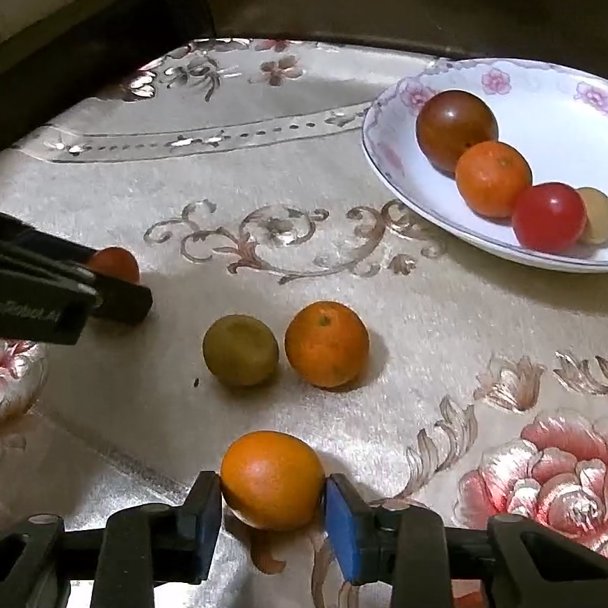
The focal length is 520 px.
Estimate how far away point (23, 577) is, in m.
0.065
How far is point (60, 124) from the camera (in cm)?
33.7
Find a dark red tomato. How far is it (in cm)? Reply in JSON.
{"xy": [549, 216], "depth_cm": 17.3}
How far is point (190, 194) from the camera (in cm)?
27.1
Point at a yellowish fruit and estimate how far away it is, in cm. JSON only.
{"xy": [239, 345], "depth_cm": 18.3}
